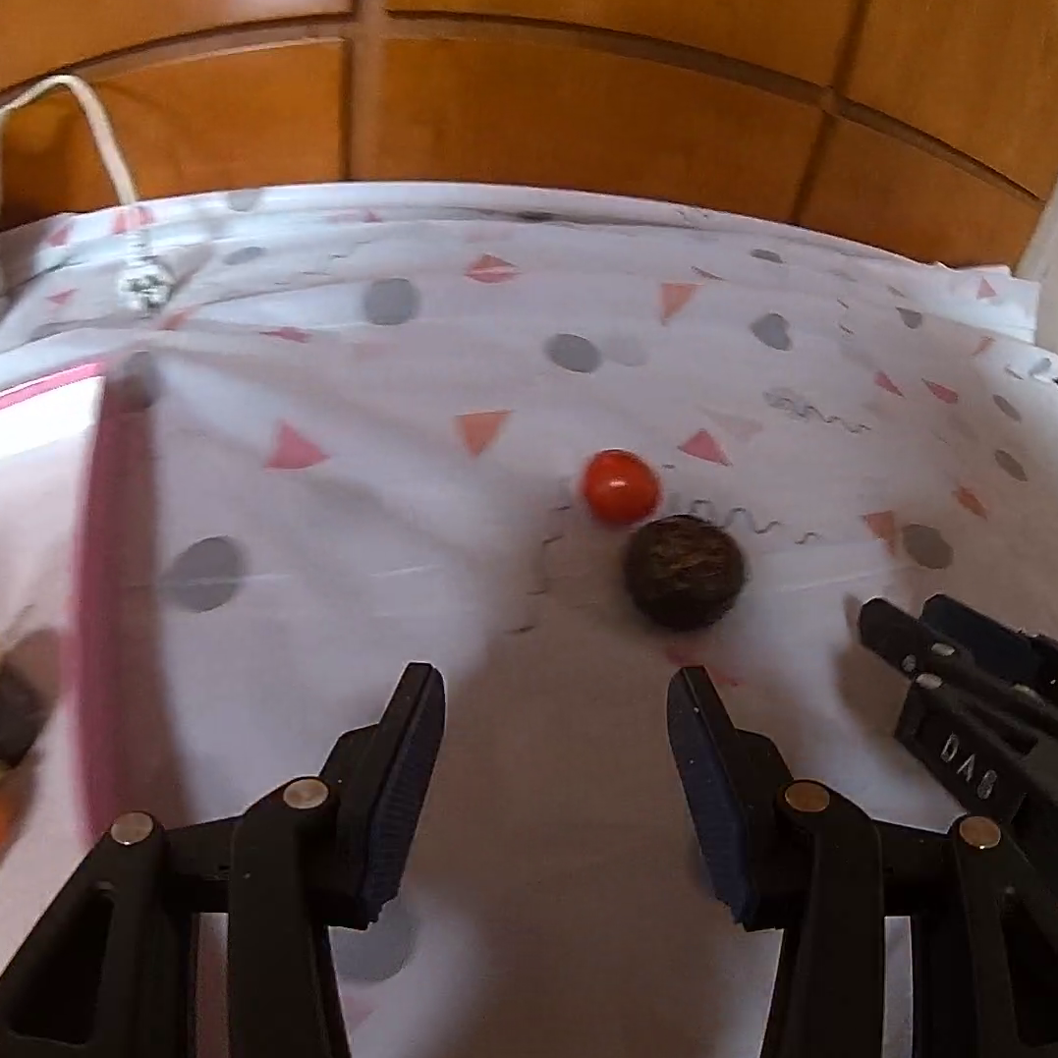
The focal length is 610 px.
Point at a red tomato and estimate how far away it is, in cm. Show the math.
Position in the image: (620, 487)
Endpoints: (583, 487), (659, 487)
Apparent size = 659 - 583 = 76 px
Real size ≈ 2.9 cm
Distance = focal length * real size / apparent size = 610 * 2.9 / 76 = 23.3 cm
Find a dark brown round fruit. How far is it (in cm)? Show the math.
Position in the image: (686, 572)
Endpoints: (628, 546), (735, 599)
Apparent size = sqrt((735 - 628)^2 + (599 - 546)^2) = 119 px
Real size ≈ 4.0 cm
Distance = focal length * real size / apparent size = 610 * 4.0 / 119 = 20.5 cm
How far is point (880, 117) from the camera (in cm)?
40.0
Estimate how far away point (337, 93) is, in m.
0.332
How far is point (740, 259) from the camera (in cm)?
42.4
